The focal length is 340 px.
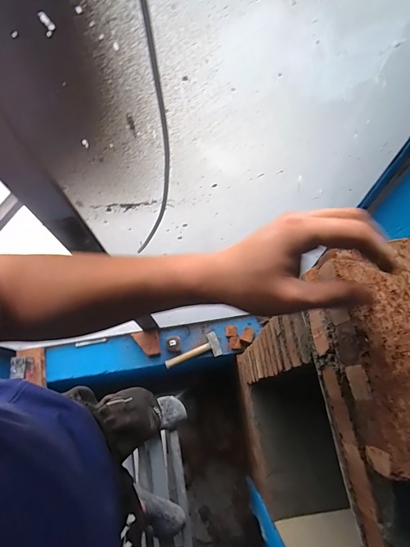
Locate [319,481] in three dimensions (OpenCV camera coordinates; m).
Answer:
(0.371, 0.674, 1.089)

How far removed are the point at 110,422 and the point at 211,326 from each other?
0.986 metres

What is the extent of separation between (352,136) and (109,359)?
129.8cm

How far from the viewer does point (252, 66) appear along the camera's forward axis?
0.375m

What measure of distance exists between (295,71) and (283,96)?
0.036 m

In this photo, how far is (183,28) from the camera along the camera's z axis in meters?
0.328

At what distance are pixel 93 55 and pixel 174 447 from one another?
1242 millimetres

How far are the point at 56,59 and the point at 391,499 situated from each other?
1.764ft

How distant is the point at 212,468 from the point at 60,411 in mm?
1643

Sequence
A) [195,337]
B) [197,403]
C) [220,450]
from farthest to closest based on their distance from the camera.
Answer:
[197,403] > [220,450] > [195,337]

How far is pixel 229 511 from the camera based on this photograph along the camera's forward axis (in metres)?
1.870

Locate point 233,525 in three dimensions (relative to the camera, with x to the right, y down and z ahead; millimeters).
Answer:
(157, 1381, 1842)

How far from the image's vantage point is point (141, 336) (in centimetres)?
146.5

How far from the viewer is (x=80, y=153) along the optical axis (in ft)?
1.497

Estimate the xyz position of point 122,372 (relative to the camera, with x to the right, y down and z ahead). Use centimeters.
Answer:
(-36.2, 43.2, 147.1)

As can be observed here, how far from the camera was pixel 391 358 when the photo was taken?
1.024 ft

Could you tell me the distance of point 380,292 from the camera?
33.2cm

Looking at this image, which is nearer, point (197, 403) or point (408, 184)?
point (408, 184)

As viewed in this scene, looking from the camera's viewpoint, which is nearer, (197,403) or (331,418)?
(331,418)

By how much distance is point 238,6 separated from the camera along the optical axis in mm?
316

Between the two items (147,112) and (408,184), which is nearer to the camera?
(147,112)

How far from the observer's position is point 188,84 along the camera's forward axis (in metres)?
0.386

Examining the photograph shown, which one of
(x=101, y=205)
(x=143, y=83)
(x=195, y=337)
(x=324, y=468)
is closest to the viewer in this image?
(x=143, y=83)
